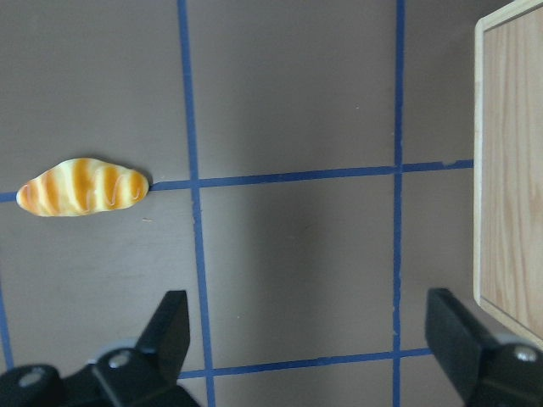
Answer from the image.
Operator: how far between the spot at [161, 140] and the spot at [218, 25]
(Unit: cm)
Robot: 13.8 centimetres.
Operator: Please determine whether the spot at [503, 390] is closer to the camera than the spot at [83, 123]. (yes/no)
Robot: Yes.
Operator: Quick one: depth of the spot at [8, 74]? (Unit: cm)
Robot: 41.8 centimetres.
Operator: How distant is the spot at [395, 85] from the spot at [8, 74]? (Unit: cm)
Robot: 42.0 centimetres.
